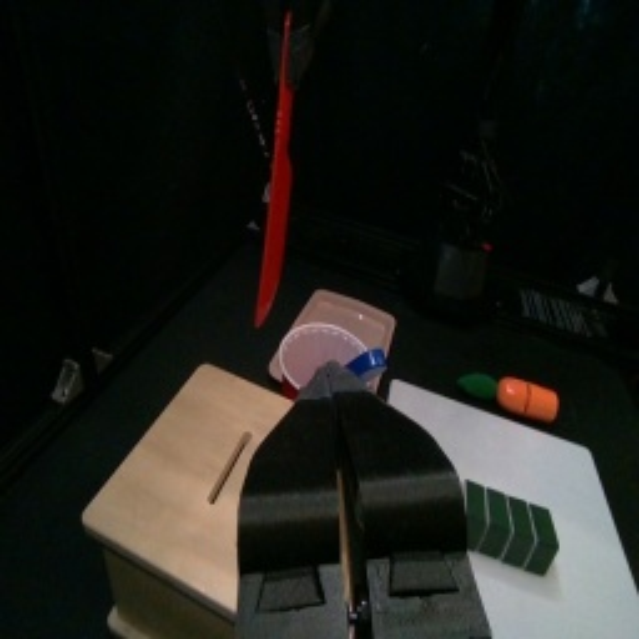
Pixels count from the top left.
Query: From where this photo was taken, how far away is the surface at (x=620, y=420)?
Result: ~22 in
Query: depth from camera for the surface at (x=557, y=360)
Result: ~25 in
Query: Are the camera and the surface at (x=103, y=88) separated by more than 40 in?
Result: No
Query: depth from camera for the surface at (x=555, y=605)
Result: ~14 in
